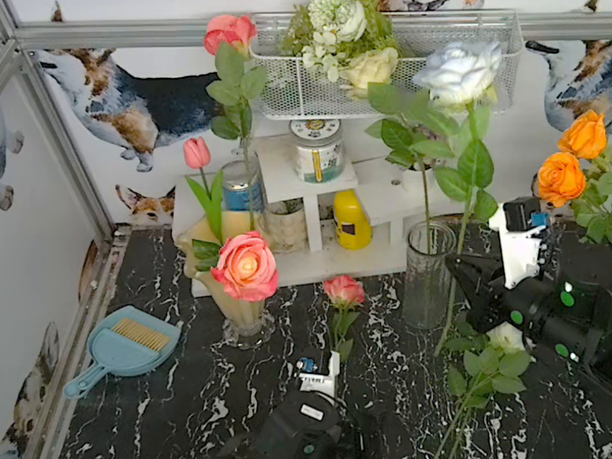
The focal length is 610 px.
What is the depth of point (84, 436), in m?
0.961
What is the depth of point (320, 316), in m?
1.097
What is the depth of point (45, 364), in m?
1.051
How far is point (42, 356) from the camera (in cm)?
103.3
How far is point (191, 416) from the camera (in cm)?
97.7
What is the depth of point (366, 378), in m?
1.016
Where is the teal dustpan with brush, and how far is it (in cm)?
(132, 339), 105.1 cm
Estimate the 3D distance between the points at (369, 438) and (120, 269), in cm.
70.5
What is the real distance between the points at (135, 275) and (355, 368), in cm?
47.7
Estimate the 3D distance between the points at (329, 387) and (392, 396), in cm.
29.6
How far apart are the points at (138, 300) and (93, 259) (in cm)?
20.1
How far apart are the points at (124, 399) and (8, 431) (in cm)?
17.1
